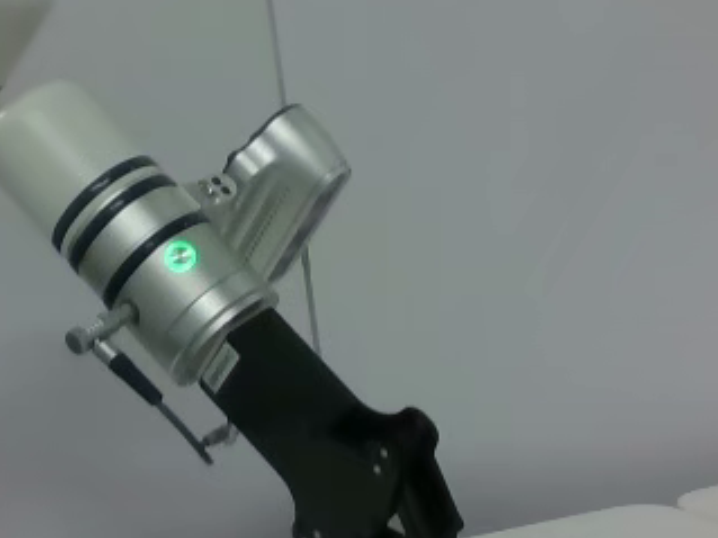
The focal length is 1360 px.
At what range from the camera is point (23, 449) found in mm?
839

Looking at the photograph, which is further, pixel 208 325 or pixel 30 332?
pixel 30 332

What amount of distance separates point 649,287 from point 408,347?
180mm

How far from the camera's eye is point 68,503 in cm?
85.2

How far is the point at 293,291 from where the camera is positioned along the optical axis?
91.8 cm

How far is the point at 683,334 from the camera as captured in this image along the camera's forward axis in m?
0.99

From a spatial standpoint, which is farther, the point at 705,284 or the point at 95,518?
the point at 705,284

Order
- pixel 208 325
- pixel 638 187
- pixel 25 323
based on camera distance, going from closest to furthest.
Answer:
pixel 208 325
pixel 25 323
pixel 638 187

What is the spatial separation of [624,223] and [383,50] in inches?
8.33

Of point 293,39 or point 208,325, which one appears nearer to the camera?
point 208,325

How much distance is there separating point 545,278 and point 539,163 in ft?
0.26

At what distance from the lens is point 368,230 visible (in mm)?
926

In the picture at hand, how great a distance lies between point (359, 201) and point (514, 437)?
199mm

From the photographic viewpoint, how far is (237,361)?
1.782ft

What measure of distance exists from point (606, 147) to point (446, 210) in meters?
0.12

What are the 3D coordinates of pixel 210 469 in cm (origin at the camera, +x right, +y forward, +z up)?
(-9.8, 90.0, -13.3)

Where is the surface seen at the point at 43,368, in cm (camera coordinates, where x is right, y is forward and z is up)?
(-19.7, 84.2, -6.2)

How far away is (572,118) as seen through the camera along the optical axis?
960mm

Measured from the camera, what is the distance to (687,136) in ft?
3.23

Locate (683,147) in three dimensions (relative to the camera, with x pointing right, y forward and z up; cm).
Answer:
(22.5, 98.4, 8.5)

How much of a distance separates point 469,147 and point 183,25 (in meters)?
0.21

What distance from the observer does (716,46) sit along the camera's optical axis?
0.98 m

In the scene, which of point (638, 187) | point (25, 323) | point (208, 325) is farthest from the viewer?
point (638, 187)
